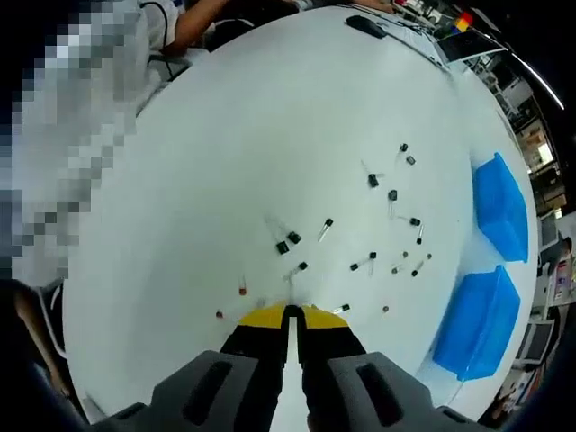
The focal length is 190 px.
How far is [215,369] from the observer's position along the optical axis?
45 mm

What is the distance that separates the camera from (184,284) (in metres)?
0.117

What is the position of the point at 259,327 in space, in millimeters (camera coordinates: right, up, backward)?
(-15, -52, -78)

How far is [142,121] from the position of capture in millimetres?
141

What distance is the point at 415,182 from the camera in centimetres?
16.0

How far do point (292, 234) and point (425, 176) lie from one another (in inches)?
6.13

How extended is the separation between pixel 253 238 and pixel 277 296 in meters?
0.044

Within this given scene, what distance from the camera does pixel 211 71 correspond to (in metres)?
0.165

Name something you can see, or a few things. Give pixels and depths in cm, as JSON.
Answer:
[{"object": "white table", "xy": [225, 135], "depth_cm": 14.6}]

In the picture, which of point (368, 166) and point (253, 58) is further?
point (253, 58)

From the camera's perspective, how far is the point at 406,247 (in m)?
0.143

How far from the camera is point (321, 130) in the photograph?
158 mm

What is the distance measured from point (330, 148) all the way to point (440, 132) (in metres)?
0.193

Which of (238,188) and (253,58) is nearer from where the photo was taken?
(238,188)

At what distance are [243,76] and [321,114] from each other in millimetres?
103

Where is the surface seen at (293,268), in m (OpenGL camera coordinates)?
(0.001, -0.035, -0.129)

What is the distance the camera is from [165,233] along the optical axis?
4.81 inches

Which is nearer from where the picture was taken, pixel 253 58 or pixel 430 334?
pixel 430 334
